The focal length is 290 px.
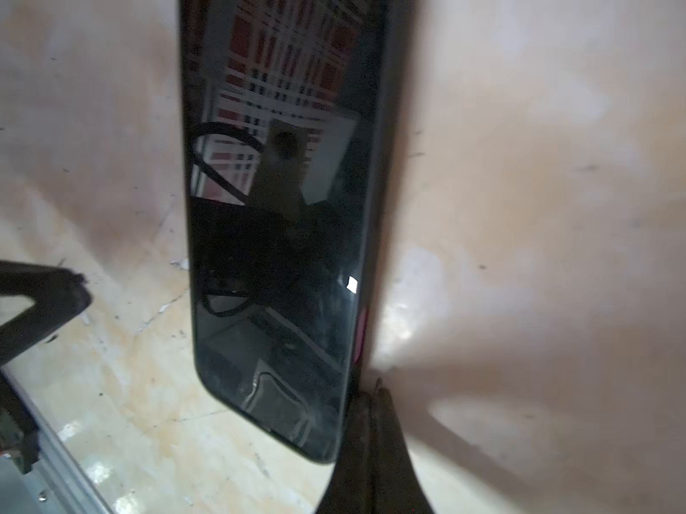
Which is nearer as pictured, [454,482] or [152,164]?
[454,482]

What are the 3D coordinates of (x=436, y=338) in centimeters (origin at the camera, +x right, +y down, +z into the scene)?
(2.8, 2.2, 8.3)

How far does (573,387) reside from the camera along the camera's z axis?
0.067m

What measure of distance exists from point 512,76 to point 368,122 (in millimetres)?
34

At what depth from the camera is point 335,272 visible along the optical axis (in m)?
0.090

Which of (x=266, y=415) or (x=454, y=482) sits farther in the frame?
(x=266, y=415)

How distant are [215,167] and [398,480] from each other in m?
0.102

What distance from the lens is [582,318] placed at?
6.3 cm

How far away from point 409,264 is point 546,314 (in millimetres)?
36

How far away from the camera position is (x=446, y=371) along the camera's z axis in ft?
0.273

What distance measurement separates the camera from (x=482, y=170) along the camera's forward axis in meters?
0.067

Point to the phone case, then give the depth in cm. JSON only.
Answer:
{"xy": [379, 177], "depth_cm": 7.8}

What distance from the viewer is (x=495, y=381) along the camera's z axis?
3.02 inches

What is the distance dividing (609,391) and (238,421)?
0.143 m

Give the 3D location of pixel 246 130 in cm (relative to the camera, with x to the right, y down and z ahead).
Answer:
(-3.0, -3.8, 9.5)

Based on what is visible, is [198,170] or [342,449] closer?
[342,449]

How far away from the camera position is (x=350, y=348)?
9.4cm

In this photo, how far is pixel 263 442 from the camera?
136mm
